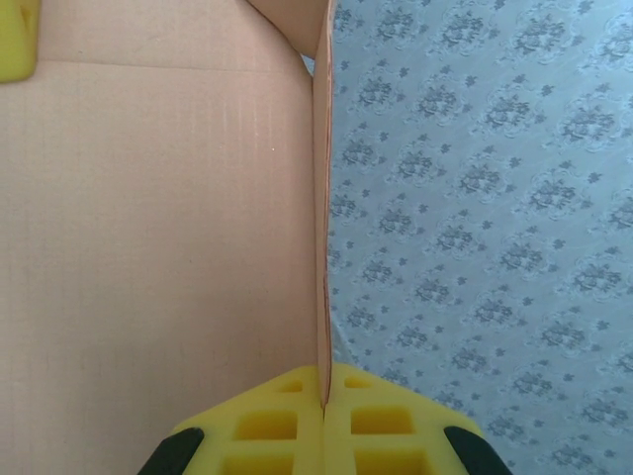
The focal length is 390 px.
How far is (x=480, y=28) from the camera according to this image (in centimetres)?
46.9

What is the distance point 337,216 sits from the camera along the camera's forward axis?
24.12 inches

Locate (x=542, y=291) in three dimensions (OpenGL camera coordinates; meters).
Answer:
(0.296, -0.071, -0.506)

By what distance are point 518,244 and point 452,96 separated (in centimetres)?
21.3

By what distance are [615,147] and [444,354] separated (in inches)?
13.83

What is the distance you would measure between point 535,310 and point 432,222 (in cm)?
17.9

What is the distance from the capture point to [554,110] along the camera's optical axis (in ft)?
1.491

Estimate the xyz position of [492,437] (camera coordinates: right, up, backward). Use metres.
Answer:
(0.266, -0.306, -0.585)

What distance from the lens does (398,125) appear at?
53.8cm

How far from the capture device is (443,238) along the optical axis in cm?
54.7

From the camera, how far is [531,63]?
17.88 inches

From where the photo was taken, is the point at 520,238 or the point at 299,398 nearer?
the point at 299,398

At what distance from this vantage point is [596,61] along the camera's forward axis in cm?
42.7

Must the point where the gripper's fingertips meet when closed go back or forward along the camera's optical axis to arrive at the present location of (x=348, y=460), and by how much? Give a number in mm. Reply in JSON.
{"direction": "back", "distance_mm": 37}

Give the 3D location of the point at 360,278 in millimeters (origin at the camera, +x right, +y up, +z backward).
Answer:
(68, -65, -620)

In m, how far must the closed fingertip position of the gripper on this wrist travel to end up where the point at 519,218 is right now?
0.484

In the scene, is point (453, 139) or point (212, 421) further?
point (453, 139)

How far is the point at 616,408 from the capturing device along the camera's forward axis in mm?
498

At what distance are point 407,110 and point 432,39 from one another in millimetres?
92

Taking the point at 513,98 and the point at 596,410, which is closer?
the point at 513,98

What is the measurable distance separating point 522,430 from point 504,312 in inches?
7.36

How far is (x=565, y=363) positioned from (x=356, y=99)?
462 millimetres

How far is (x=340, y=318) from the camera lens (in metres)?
0.654

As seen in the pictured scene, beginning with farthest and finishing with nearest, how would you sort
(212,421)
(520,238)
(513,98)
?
(520,238), (513,98), (212,421)

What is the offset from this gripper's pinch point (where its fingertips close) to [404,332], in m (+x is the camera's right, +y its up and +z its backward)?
(0.135, -0.113, -0.515)

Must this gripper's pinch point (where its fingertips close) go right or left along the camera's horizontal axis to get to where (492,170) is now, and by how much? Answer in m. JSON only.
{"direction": "right", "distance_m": 0.225}

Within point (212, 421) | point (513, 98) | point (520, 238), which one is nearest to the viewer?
point (212, 421)
